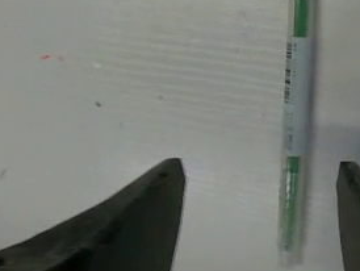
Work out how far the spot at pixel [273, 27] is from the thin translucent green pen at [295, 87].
roughly 0.026 meters
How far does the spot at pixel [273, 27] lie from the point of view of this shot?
It's about 0.203 meters away.
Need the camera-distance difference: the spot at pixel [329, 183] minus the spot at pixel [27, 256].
0.124 meters behind.
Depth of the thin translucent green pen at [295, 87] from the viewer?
It's about 0.205 meters away.
